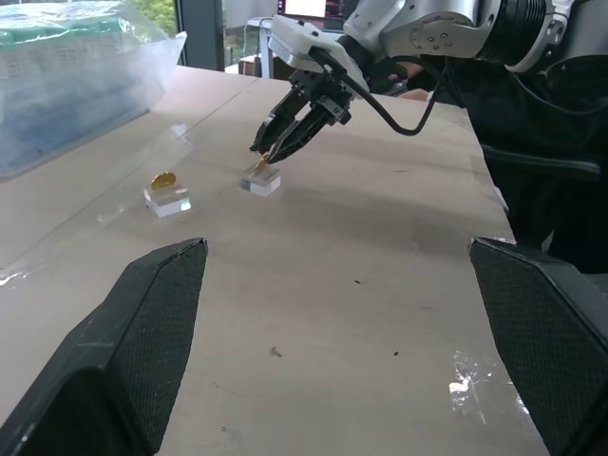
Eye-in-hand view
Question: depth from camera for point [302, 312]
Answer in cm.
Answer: Relative to the camera, point [302, 312] sits at a depth of 24.4 cm.

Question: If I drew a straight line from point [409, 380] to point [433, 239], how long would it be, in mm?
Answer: From point [409, 380] to point [433, 239] it is 149 mm.

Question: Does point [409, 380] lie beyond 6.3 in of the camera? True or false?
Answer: True.

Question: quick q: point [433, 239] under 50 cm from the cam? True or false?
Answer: True.

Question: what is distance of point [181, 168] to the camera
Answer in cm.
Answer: The z-distance from the camera to point [181, 168] is 40.0 cm.

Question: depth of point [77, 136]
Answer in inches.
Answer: From the viewpoint of this photo, point [77, 136] is 17.4 in away.

